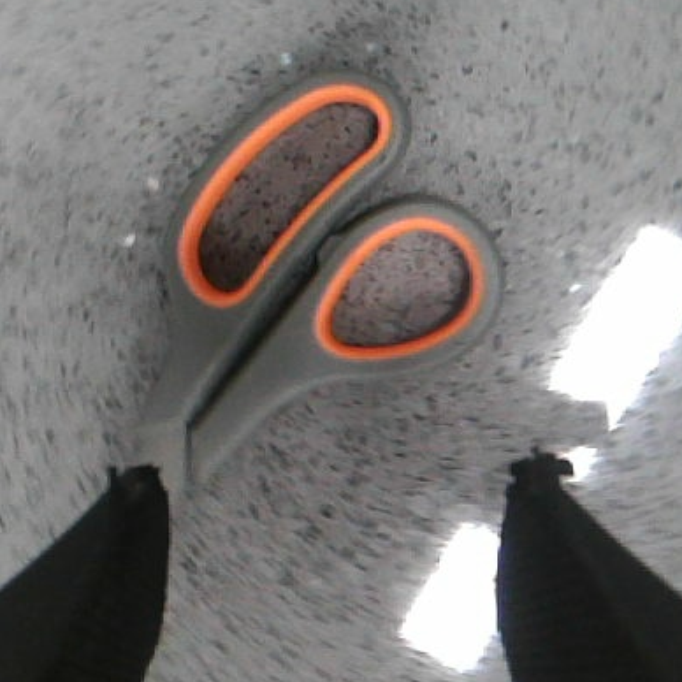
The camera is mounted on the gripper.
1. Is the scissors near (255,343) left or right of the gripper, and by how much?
left: 1.9cm
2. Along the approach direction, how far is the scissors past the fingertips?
10.5cm
